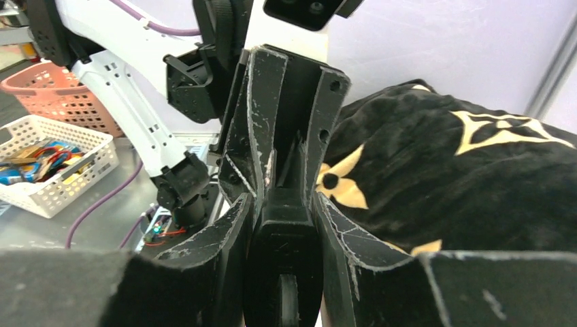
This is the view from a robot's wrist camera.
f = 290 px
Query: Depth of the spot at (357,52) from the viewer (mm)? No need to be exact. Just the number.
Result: 665
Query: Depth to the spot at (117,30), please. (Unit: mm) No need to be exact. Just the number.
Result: 329
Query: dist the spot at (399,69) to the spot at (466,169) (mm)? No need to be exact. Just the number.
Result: 373
